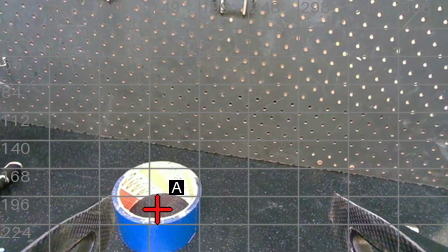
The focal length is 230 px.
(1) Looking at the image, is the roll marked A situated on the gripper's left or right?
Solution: left
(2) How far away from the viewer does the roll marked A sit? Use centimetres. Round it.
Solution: 28 centimeters
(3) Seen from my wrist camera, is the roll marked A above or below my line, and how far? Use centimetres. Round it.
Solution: 14 centimeters down
